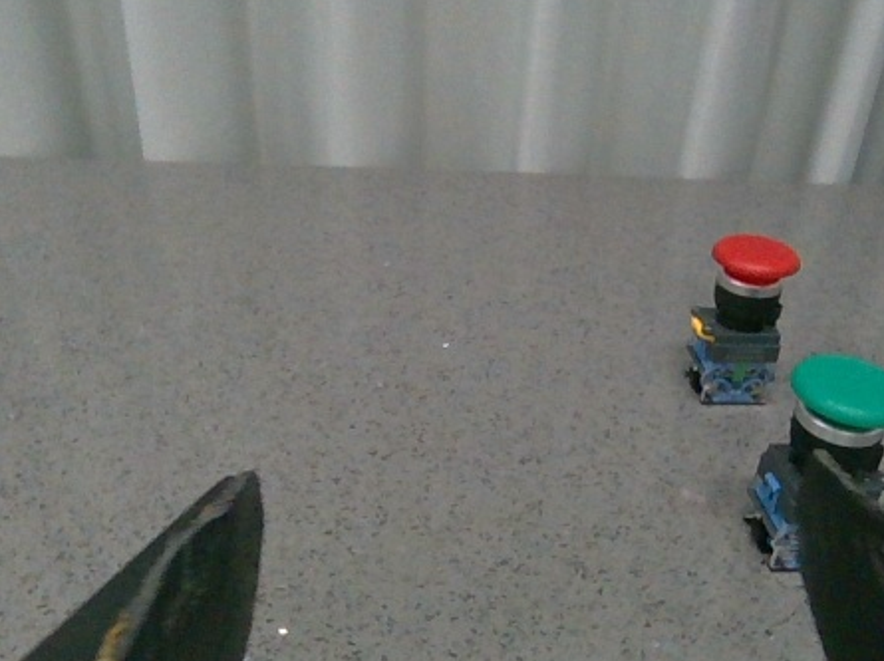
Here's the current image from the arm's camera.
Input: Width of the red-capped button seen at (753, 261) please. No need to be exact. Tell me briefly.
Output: 4 centimetres or so.
